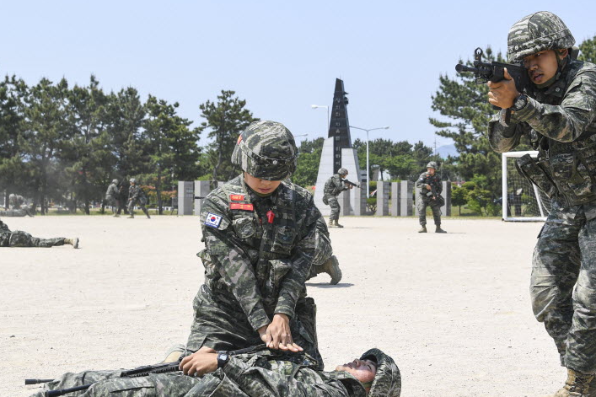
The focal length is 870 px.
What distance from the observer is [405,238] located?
22777 mm

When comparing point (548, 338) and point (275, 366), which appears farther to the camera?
point (548, 338)

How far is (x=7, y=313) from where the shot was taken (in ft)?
28.3

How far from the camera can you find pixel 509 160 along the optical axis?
41.6m

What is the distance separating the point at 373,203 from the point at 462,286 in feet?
162

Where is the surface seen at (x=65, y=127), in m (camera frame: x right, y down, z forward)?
(-17.52, -5.33, 66.68)

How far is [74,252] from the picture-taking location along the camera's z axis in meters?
17.3

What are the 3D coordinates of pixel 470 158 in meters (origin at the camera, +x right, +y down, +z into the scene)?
(10.22, -2.34, 51.38)

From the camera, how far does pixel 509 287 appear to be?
10.8 m

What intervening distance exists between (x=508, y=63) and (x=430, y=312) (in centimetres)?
437

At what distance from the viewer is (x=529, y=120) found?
422 cm

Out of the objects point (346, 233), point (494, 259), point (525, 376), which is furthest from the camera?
point (346, 233)

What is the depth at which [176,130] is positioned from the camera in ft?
223

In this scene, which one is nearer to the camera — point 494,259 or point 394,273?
point 394,273

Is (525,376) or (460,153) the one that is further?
(460,153)

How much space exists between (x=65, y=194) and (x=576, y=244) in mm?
61623

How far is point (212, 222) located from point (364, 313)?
4.14 meters

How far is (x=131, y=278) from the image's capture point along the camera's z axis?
1212 centimetres

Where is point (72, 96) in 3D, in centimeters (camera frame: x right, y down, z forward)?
(-1708, -774, 6719)

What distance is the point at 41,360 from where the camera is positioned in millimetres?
6143

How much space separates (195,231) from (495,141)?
23010 mm

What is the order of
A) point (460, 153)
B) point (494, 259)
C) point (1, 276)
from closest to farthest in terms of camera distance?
1. point (1, 276)
2. point (494, 259)
3. point (460, 153)

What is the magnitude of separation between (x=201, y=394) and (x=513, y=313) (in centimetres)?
517
